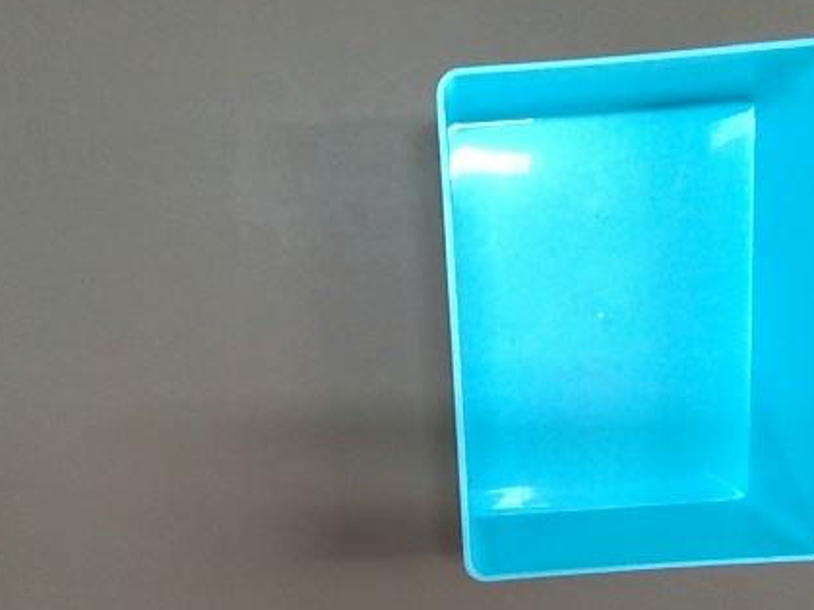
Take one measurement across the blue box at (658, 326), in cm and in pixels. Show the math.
True size: about 32.1 cm
Endpoints: (642, 56), (673, 568)
Size in the image = sqrt((673 - 642)^2 + (568 - 56)^2) = 513 px
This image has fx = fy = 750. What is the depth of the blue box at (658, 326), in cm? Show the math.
Distance from the camera = focal length * true size / size in the image = 750 * 32.1 / 513 = 46.9 cm
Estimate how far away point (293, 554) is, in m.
0.603
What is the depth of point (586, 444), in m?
0.579
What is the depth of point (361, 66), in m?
0.531
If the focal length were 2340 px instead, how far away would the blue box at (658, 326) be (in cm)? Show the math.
Distance from the camera = focal length * true size / size in the image = 2340 * 32.1 / 513 = 146.4 cm
